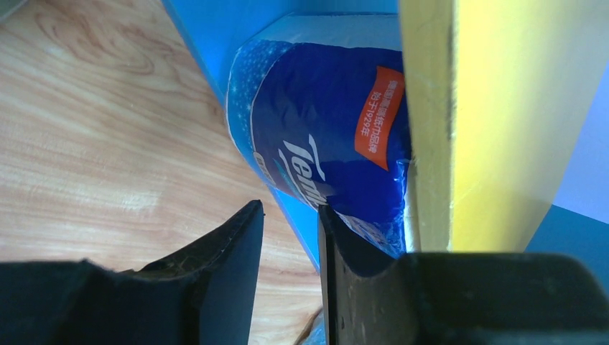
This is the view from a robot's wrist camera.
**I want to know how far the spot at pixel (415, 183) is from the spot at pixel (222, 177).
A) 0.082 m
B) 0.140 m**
B) 0.140 m

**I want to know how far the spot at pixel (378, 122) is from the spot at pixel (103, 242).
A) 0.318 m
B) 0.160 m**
B) 0.160 m

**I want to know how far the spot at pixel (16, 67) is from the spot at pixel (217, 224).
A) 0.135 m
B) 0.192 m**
A) 0.135 m

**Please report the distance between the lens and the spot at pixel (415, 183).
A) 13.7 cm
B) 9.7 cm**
B) 9.7 cm

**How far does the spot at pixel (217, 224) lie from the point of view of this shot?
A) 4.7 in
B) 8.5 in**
B) 8.5 in

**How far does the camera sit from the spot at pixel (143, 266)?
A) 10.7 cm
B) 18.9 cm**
B) 18.9 cm

